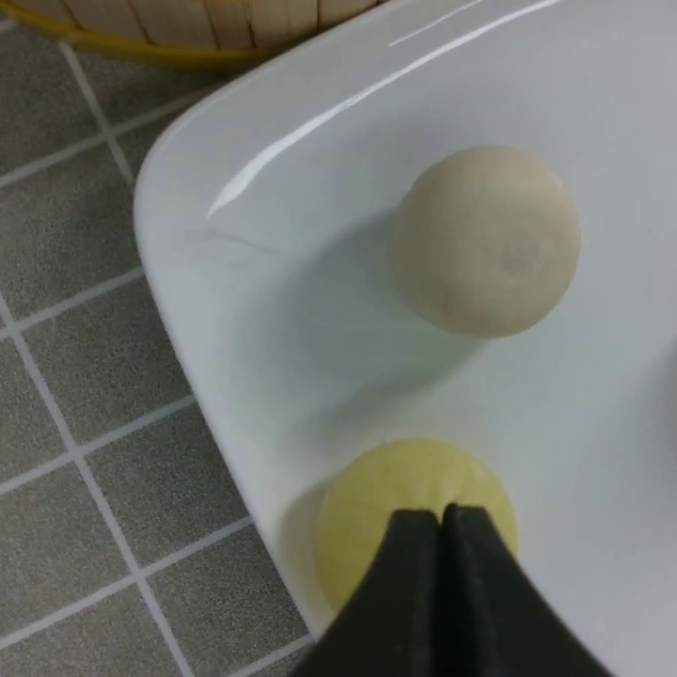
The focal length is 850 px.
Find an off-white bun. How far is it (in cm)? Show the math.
Position in the image: (485, 241)
Opposite edges: (463, 334), (511, 147)
Apparent span = sqrt((511 - 463)^2 + (334 - 147)^2) = 193 px
True span ≈ 5.2 cm
Depth = focal length * true span / apparent span = 850 * 5.2 / 193 = 22.9 cm
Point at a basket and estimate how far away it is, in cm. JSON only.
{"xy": [181, 34], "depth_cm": 22.2}
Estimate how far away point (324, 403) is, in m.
0.253
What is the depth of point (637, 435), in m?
0.268
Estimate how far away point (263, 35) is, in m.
0.229
